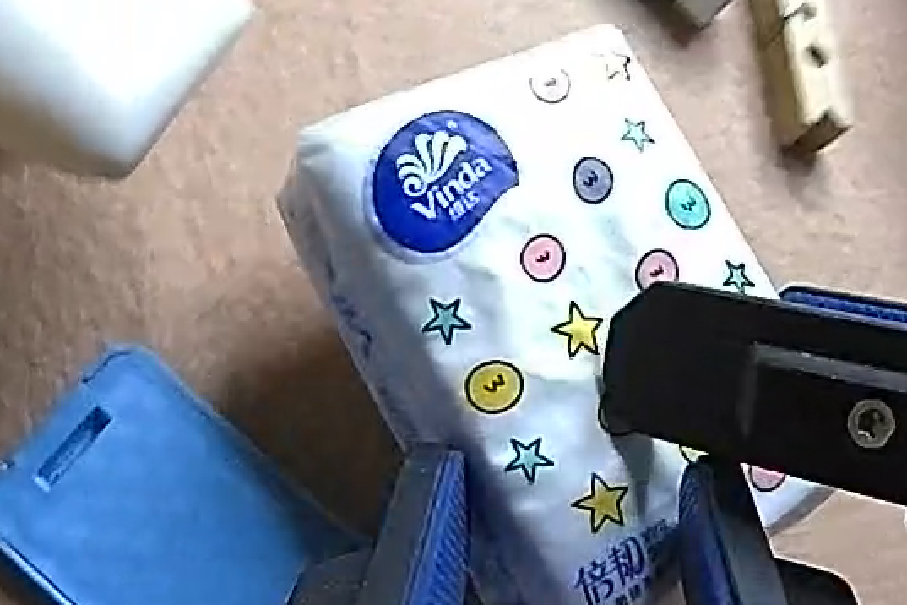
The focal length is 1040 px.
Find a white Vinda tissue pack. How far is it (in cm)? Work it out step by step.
Position in the image: (527, 311)
Endpoints: (389, 429), (745, 239)
Size in pixels = sqrt((745 - 389)^2 + (429 - 239)^2) = 404 px
Physical size ≈ 5.3 cm
Distance = focal length * physical size / size in pixels = 1040 * 5.3 / 404 = 13.6 cm
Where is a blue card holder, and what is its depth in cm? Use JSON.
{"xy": [139, 514], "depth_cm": 12.8}
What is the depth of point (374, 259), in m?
0.122
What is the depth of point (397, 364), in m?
0.123
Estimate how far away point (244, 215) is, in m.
0.155
